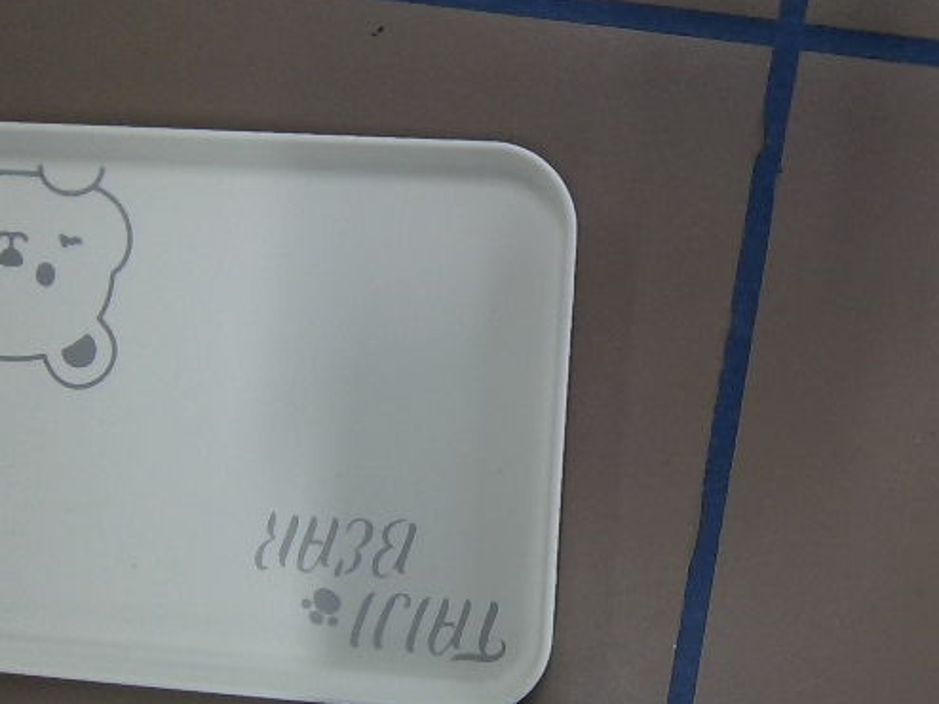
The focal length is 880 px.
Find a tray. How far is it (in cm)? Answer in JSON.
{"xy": [270, 358], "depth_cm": 35.3}
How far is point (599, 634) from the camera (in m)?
0.350
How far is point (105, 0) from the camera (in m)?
0.354
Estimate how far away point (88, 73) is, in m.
0.356
